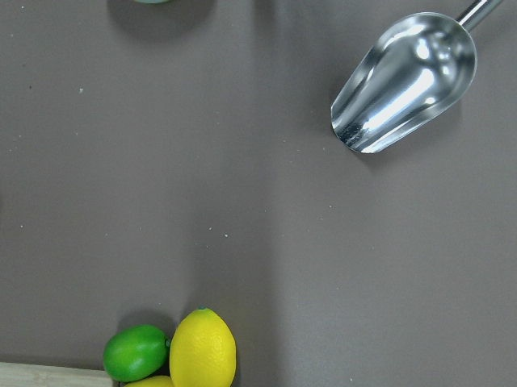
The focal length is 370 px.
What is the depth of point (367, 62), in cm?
37.8
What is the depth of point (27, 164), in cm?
45.4
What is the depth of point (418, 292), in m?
0.39
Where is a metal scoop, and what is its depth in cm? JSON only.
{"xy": [417, 70], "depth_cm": 37.2}
